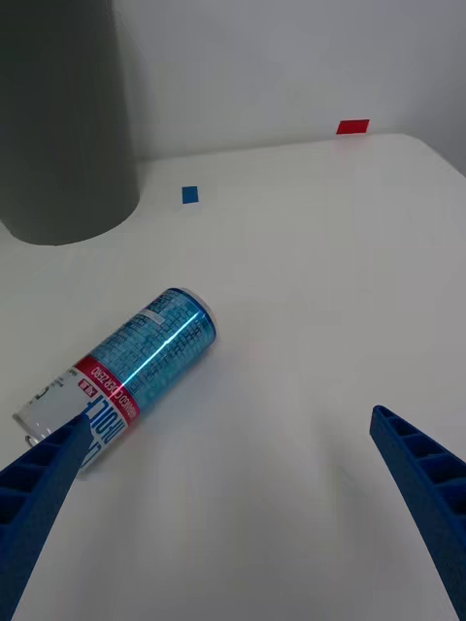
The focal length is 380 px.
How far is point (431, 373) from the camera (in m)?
0.277
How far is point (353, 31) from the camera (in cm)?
45.1
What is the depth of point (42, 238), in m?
0.398
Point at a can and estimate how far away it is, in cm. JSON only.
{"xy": [136, 365], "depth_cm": 23.7}
